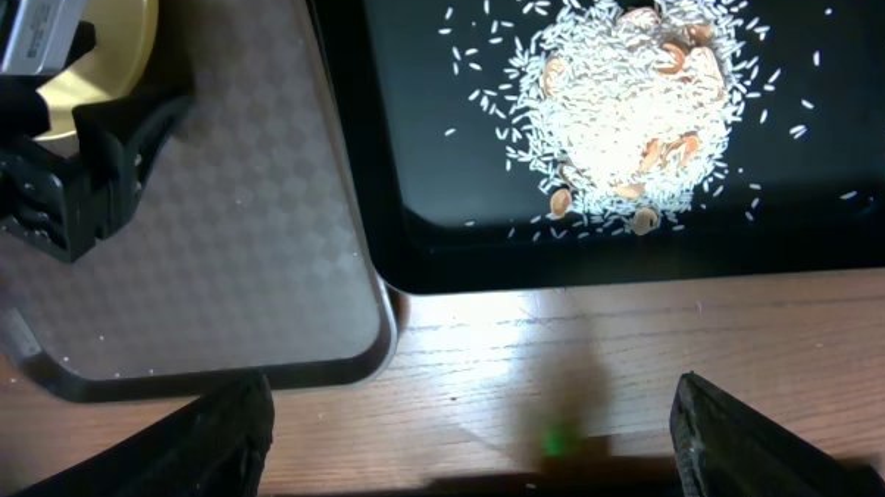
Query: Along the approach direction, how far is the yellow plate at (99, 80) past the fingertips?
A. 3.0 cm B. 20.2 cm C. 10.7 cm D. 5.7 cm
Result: B
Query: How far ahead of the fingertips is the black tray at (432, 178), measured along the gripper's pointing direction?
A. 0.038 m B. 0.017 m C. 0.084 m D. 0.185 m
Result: D
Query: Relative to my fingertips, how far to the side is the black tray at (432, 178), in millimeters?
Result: 20 mm to the left
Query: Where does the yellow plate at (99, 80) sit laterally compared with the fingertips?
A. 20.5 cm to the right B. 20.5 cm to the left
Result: B
